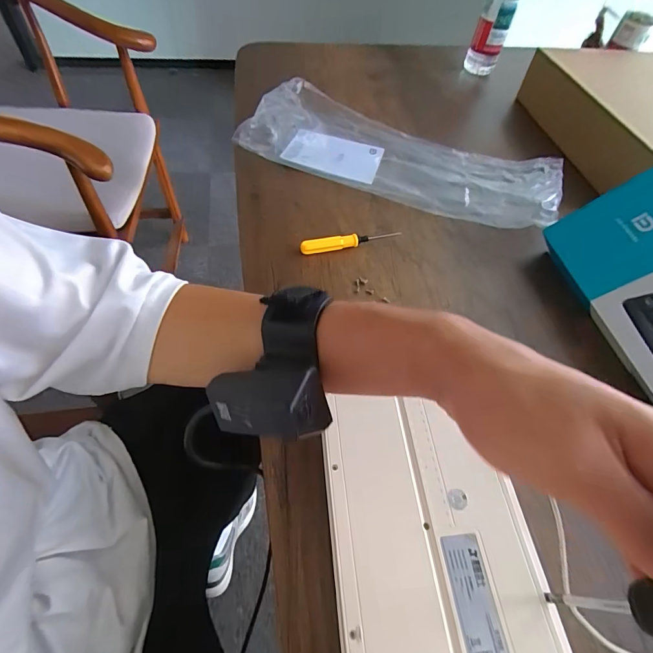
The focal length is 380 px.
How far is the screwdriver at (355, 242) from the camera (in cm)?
46.0
